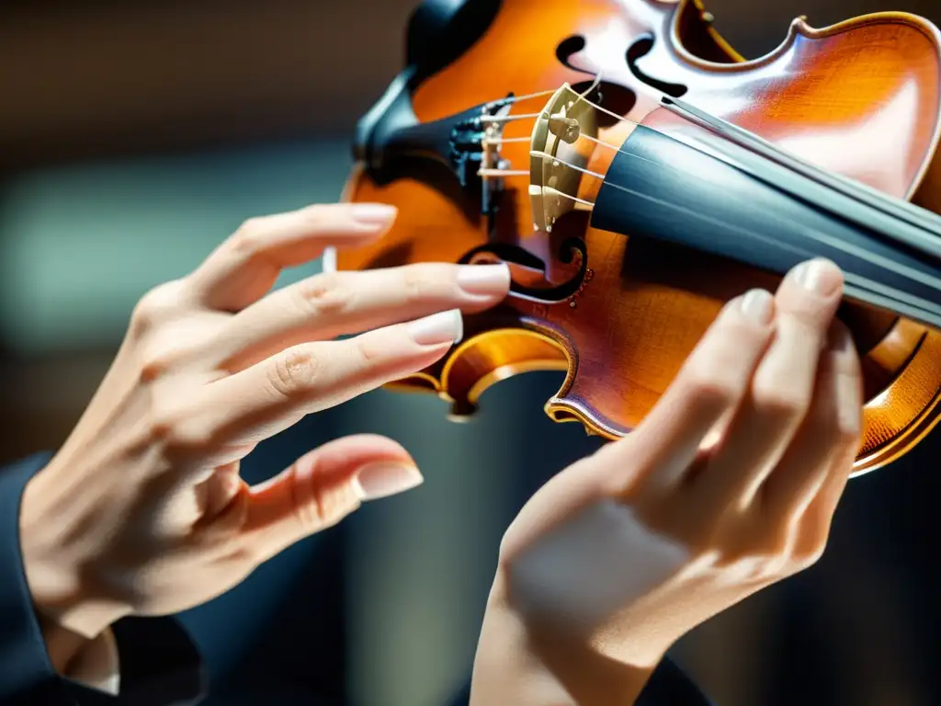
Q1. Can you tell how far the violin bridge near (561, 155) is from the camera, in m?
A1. That's 0.298 m.

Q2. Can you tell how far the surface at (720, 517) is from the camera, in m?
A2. That's 0.258 m.

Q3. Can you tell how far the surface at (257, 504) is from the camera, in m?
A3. That's 0.382 m.

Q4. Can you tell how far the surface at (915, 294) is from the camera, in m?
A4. That's 0.241 m.

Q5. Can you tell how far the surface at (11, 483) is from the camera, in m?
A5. That's 0.391 m.

